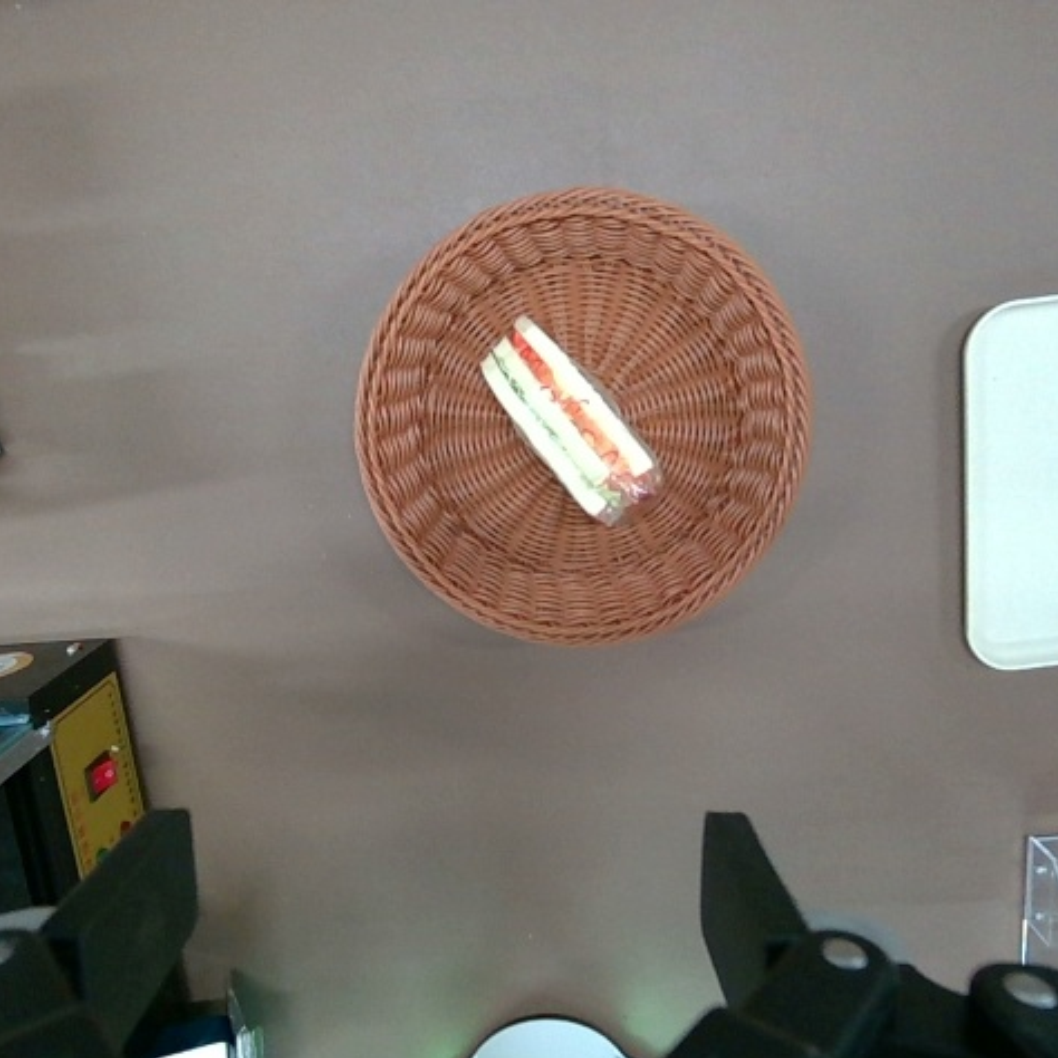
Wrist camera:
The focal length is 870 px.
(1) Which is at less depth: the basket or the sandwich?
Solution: The sandwich.
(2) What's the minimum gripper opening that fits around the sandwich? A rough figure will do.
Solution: 5 cm.
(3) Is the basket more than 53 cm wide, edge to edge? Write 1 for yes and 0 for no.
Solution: 0
